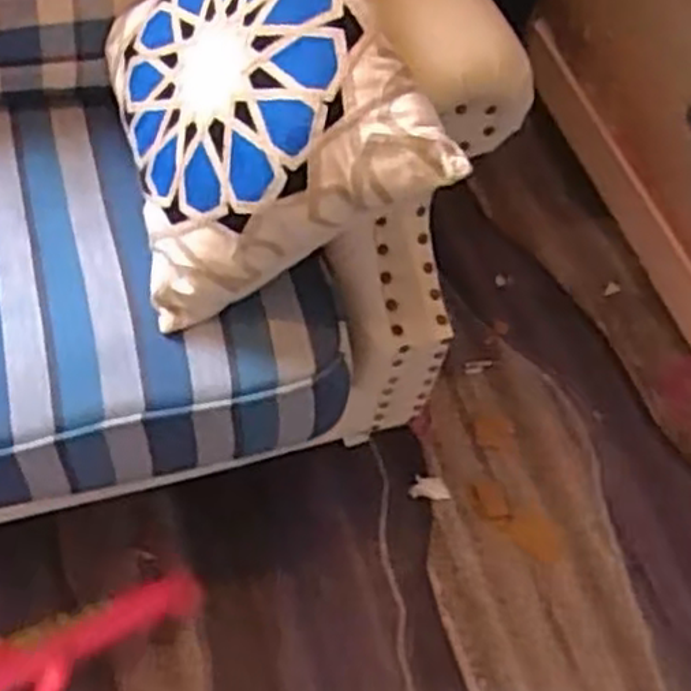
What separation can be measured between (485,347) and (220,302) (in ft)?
2.066

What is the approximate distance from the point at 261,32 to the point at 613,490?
0.878 metres

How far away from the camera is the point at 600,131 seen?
66.83 inches

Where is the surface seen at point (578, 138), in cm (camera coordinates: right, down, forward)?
(42.7, -38.5, 175.7)

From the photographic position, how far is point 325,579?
1323 millimetres

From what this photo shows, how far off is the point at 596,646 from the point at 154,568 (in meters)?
0.596

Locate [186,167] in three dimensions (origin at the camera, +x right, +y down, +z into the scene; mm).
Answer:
(-169, -190, 982)

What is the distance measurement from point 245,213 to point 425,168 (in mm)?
186

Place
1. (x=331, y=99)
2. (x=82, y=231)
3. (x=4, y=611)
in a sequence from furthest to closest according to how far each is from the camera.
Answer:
1. (x=4, y=611)
2. (x=82, y=231)
3. (x=331, y=99)

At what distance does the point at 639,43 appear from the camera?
1.590 metres

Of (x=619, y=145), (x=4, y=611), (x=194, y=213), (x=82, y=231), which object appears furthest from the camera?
(x=619, y=145)

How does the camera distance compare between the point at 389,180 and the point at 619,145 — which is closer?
the point at 389,180

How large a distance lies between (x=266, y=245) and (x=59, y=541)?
602mm

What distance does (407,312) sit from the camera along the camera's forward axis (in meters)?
1.153

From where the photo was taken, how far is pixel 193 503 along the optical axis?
4.317 ft

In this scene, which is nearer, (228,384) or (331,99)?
(331,99)

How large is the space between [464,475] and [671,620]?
0.325 m

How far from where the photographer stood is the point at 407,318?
3.773ft

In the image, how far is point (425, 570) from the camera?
1367 mm

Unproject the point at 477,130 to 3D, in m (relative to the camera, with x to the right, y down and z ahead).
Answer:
(0.149, -0.246, 1.072)

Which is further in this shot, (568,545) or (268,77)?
(568,545)

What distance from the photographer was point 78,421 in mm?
984

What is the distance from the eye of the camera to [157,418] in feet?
3.267
